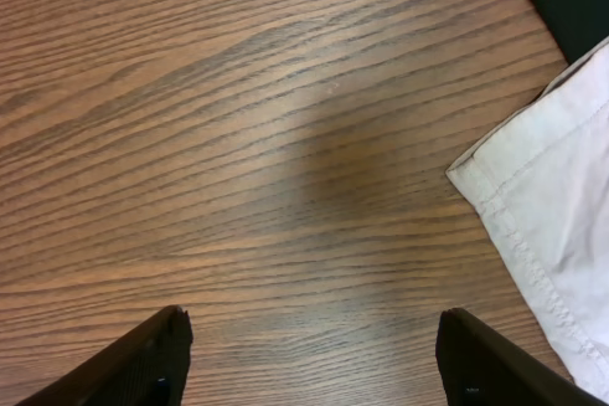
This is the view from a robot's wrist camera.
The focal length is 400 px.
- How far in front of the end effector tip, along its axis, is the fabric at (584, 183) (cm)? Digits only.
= 13.8
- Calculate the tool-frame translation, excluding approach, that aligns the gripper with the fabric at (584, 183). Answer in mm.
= 156 to the right, 26 down
